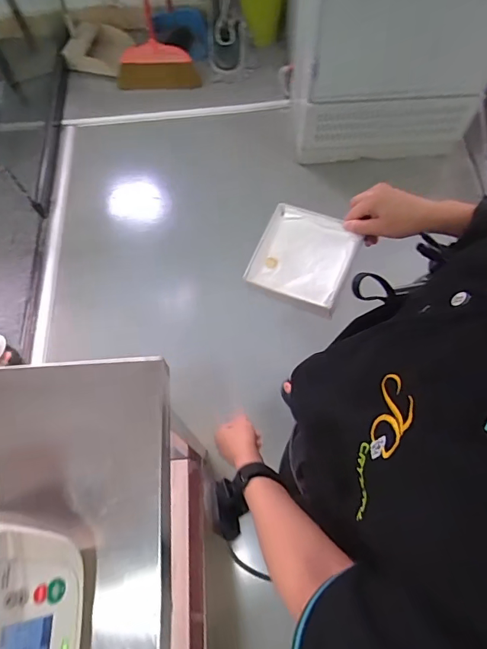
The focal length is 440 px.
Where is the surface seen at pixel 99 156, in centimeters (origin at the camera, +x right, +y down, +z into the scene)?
(-59.3, -69.3, 180.1)

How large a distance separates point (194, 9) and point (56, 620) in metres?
2.154

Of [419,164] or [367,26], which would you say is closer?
[367,26]

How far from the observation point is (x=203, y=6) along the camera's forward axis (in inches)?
73.86

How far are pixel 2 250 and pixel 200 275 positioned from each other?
0.741m

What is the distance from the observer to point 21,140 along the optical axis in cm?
183.8

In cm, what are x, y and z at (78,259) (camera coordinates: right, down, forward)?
(-60.1, -23.6, 158.8)

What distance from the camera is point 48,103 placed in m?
1.871

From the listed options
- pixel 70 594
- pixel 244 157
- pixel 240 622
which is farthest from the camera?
pixel 244 157

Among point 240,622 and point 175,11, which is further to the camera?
point 175,11

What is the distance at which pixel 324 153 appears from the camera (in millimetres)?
1592

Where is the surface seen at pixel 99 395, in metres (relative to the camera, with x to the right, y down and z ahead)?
(-0.202, 0.100, 0.613)

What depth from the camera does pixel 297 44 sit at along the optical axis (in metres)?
1.743

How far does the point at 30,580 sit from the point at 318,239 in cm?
51.1

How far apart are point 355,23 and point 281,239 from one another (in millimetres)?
1072

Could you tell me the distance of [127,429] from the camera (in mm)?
630

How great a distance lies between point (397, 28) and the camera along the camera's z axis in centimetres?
130.9

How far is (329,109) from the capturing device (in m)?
1.424

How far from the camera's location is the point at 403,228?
52.9 centimetres

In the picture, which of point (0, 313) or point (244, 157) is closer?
point (0, 313)

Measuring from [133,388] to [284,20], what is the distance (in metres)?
1.860

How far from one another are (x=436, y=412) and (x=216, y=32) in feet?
6.534

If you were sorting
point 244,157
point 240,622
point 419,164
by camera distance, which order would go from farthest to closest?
point 244,157 > point 419,164 > point 240,622
